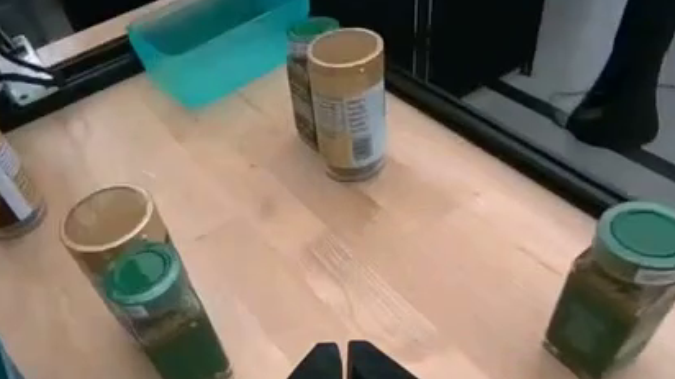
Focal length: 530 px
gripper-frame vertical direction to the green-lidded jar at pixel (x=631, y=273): Down.
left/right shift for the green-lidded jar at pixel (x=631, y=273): 15.1 centimetres right.
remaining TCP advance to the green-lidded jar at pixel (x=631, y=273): 13.8 centimetres.
